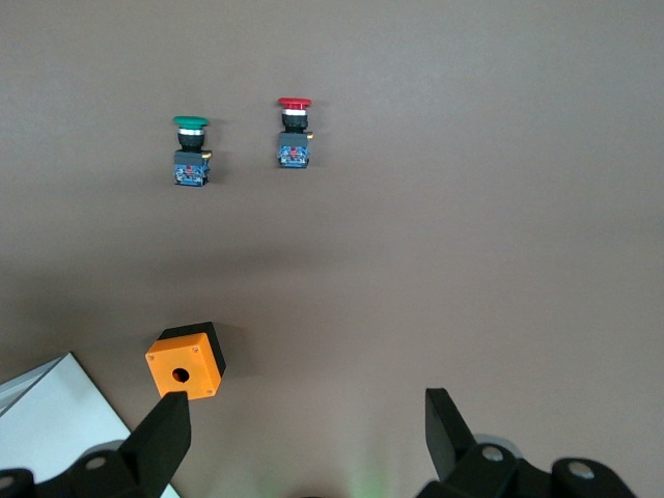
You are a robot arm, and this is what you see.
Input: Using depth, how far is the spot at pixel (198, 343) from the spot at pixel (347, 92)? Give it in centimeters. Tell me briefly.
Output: approx 36 centimeters
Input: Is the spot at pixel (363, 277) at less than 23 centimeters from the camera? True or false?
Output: false
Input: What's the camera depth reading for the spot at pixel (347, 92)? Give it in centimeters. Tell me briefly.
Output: I'd estimate 47 centimeters.
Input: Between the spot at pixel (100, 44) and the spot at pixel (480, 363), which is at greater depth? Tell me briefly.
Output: Probably the spot at pixel (480, 363).
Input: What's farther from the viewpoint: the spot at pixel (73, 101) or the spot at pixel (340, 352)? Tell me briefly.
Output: Farther: the spot at pixel (340, 352)
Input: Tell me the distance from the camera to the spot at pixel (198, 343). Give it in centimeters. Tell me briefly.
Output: 51 centimeters from the camera.
